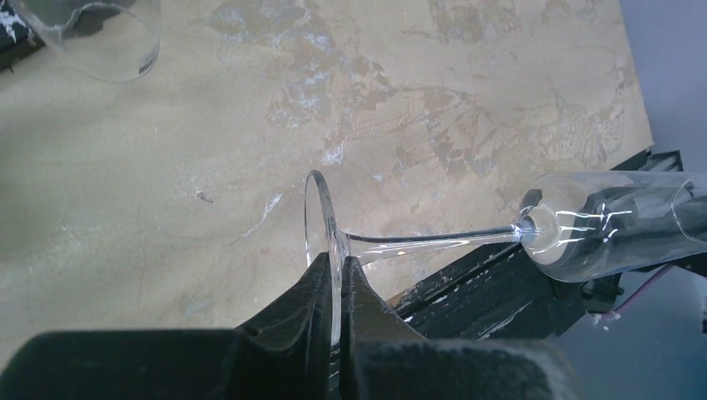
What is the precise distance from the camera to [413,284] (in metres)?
0.346

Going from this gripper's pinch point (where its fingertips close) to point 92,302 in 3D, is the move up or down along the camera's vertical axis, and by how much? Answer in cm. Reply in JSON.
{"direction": "down", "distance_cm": 4.0}

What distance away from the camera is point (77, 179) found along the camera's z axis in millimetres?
229

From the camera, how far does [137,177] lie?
245 mm

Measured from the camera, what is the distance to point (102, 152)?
23.7 centimetres

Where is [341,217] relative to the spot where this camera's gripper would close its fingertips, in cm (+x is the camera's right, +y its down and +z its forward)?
(-0.7, -1.1, 16.7)

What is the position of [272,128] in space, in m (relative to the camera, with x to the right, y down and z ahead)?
(-0.070, -0.060, 0.290)

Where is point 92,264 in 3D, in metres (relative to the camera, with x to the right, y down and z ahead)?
(-0.174, 0.040, 0.231)

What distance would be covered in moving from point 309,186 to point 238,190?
0.058 meters

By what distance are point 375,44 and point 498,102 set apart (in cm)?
16.7

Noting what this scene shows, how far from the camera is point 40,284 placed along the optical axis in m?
0.218

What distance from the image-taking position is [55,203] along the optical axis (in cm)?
22.4

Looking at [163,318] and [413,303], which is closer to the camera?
[163,318]

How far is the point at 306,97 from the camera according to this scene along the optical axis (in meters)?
0.306

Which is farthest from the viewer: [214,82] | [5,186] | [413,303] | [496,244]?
[496,244]

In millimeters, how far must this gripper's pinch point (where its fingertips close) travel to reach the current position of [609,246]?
127

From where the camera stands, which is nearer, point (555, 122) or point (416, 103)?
point (416, 103)

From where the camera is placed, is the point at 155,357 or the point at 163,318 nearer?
the point at 155,357

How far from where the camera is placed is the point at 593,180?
179 millimetres

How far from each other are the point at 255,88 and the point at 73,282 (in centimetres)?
18.3

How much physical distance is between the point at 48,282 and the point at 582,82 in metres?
0.617

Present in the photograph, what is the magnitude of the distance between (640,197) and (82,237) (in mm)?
322

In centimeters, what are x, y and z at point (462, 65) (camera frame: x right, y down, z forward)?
(11.4, -15.2, 39.3)

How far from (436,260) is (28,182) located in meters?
0.323

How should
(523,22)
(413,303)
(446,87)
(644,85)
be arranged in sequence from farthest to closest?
(644,85), (523,22), (446,87), (413,303)

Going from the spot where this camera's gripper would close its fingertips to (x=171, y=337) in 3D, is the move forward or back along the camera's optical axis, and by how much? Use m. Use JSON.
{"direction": "back", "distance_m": 0.115}

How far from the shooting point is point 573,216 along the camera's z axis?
0.172 m
